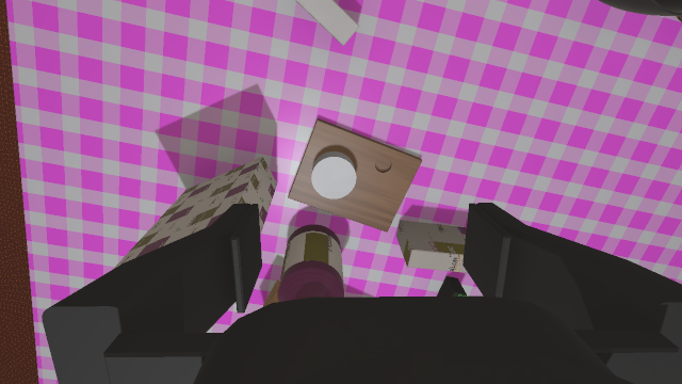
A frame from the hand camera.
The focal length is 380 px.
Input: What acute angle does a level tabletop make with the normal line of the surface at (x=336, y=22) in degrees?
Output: About 90 deg
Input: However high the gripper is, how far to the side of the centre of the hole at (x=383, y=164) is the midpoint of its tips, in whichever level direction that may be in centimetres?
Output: About 6.3cm
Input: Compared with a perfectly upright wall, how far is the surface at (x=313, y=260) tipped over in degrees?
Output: About 0 deg
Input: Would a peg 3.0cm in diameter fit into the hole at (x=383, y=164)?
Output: No
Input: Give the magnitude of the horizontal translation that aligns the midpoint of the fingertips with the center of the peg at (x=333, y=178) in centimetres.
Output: About 5.5cm
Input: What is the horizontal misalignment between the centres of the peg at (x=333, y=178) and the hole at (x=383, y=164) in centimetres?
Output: About 4.8cm
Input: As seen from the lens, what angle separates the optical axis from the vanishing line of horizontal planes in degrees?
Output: About 68 deg
